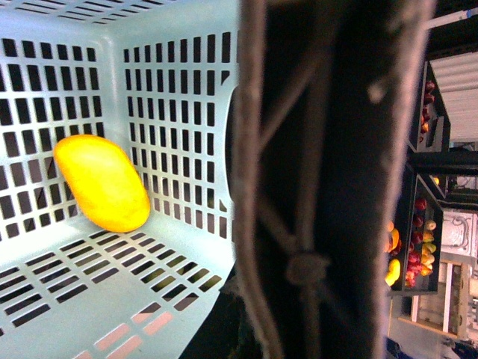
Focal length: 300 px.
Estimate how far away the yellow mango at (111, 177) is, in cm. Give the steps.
True size ≈ 5.8 cm
Edges: (74, 197), (134, 166)
Size in the image = √((134 − 74)² + (197 − 166)²) = 68 px
Depth = focal length × true size / size in the image = 300 × 5.8 / 68 = 25.6 cm
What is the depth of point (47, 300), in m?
0.23
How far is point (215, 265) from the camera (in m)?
0.28
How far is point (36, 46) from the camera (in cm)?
24.5
